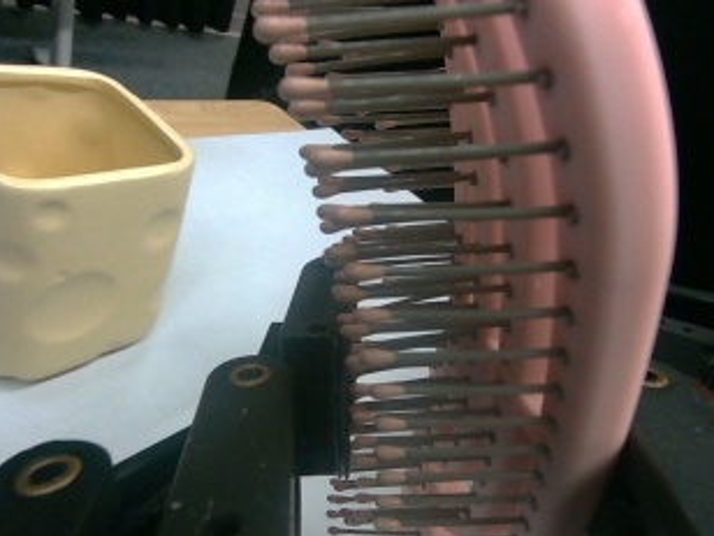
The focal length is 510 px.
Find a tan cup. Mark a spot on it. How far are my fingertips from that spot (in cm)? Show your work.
Where the fingertips would meet: pixel (413, 312), depth ≈ 11.4 cm
Tan cup: pixel (47, 165), depth ≈ 24.0 cm
Ahead = object depth - fingertip depth = 24.0 - 11.4 = 12.6 cm
Right of the fingertips ≈ -16.5 cm
Down from the fingertips ≈ -6.2 cm
Straight-line distance = sqrt(ahead^2 + right^2 + down^2) = sqrt(12.6^2 + (-16.5)^2 + (-6.2)^2) = 21.7 cm
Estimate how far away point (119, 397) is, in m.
0.239
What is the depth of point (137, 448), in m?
0.225
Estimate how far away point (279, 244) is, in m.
0.380
